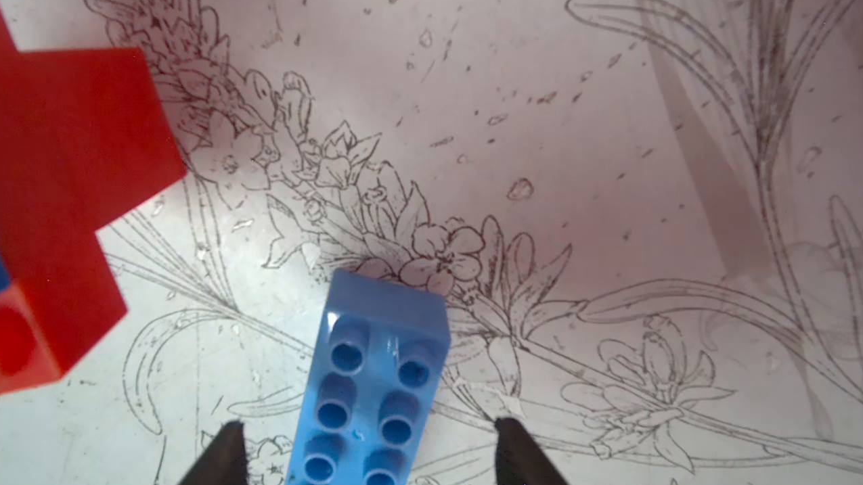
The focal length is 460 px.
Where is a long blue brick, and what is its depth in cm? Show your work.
Location: (367, 417)
Edge pixels: (304, 396), (424, 427)
Size in the image = sqrt((424 - 304)^2 + (427 - 396)^2) = 124 px
Actual size: about 3.0 cm
Depth = focal length * actual size / size in the image = 460 * 3.0 / 124 = 11.1 cm
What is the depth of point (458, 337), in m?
0.130
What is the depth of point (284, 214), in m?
0.123
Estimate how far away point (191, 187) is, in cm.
12.2
